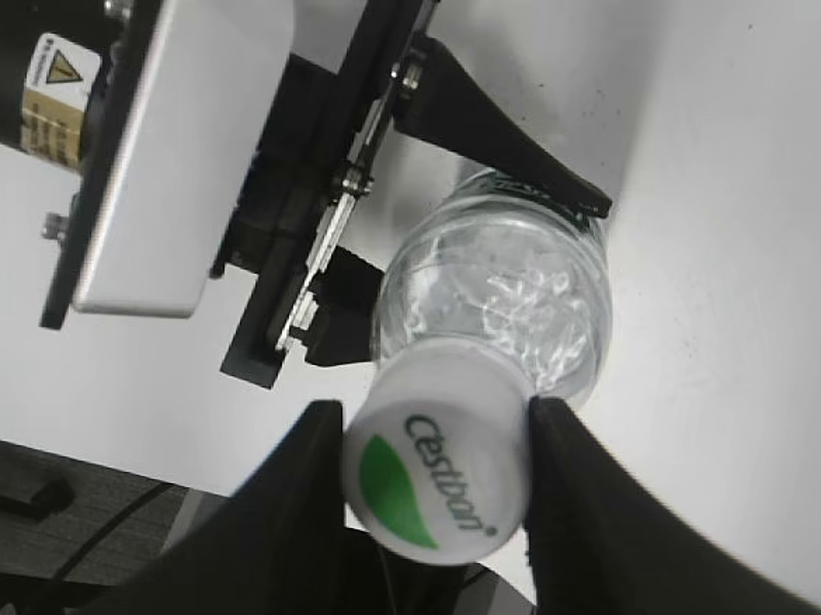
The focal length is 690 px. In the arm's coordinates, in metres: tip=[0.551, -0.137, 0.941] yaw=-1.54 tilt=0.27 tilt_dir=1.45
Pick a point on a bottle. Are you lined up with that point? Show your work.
Bottle: pixel (493, 312)
Where the gripper would land: (439, 455)
Offset right in the image ~ 0.002 m
Offset up in the image ~ 0.014 m
Image right, in the arm's axes = (cos(yaw), sin(yaw)) = (cos(-1.54), sin(-1.54)) = (0.031, -1.000)
Image up, in the arm's axes = (-sin(yaw), cos(yaw)) = (1.000, 0.031)
Move = offset right * image right + offset up * image up = 0.002 * (0.031, -1.000) + 0.014 * (1.000, 0.031) = (0.014, -0.002) m
Target = tip + move = (0.551, -0.137) + (0.014, -0.002) = (0.565, -0.139) m
Length of the move = sqrt(0.014**2 + (-0.002)**2) = 0.014 m
Lined up (within 0.02 m)? 0.014 < 0.02, so yes
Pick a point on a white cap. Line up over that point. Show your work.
White cap: pixel (437, 445)
Where the gripper would land: (439, 455)
Offset right in the image ~ 0.003 m
Offset up in the image ~ 0.012 m
Image right, in the arm's axes = (cos(yaw), sin(yaw)) = (cos(-1.54), sin(-1.54)) = (0.031, -1.000)
Image up, in the arm's axes = (-sin(yaw), cos(yaw)) = (1.000, 0.031)
Move = offset right * image right + offset up * image up = 0.003 * (0.031, -1.000) + 0.012 * (1.000, 0.031) = (0.012, -0.003) m
Target = tip + move = (0.551, -0.137) + (0.012, -0.003) = (0.563, -0.140) m
Length of the move = sqrt(0.012**2 + (-0.003)**2) = 0.012 m
Lined up before the move (within 0.02 m)? 0.012 < 0.02, so yes
